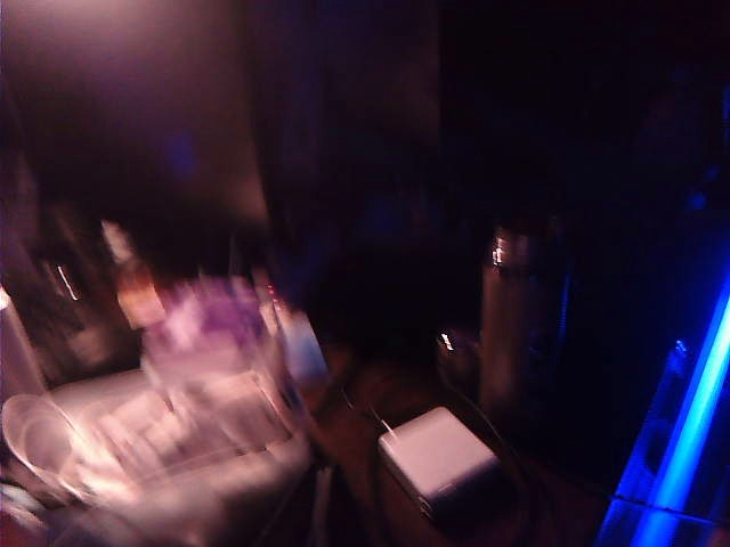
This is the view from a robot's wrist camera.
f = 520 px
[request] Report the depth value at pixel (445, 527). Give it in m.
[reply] 0.435 metres.
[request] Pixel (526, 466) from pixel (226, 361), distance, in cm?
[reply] 31.0 centimetres.
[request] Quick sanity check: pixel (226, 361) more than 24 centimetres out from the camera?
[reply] Yes.
